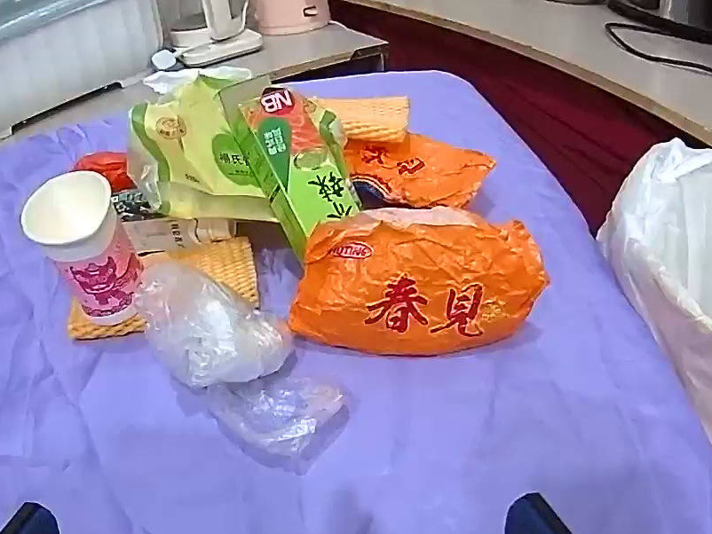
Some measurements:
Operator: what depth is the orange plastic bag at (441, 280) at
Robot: 28.2cm.
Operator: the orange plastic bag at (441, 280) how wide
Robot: 8.1cm.
